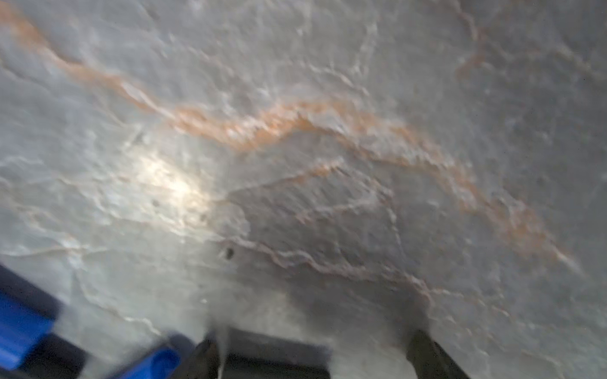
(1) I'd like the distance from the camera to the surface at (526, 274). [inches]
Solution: 3.3in
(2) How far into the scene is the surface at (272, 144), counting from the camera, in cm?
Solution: 7.4cm
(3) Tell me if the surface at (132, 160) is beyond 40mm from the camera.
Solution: yes
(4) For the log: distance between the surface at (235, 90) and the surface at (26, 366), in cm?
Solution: 9.9cm
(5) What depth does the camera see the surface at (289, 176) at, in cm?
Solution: 7.6cm
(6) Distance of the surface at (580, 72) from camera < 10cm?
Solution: yes
